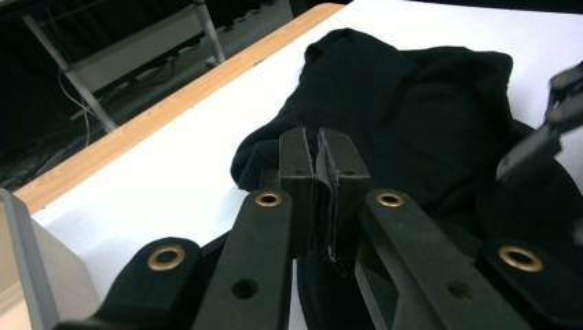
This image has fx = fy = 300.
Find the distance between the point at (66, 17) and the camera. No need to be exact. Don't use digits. One hundred fifty-six centimetres
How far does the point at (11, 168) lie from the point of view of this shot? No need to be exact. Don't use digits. One hundred fifty-seven centimetres
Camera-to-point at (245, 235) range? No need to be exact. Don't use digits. Six centimetres
